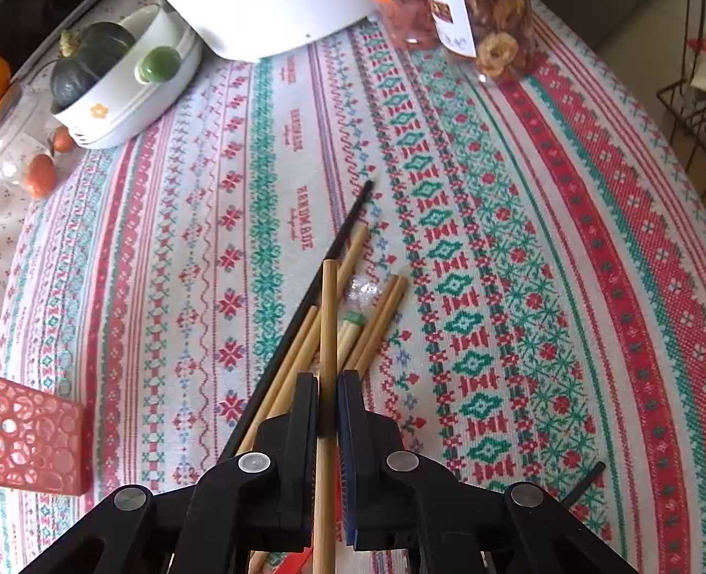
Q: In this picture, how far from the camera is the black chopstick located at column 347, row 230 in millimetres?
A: 201 mm
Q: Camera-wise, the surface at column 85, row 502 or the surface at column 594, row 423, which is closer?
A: the surface at column 594, row 423
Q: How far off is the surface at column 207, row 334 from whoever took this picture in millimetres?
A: 208 mm
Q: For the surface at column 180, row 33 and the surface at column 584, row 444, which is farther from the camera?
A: the surface at column 180, row 33
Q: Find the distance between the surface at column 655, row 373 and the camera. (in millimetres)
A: 121 mm
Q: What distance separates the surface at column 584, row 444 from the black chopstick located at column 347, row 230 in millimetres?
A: 150 mm
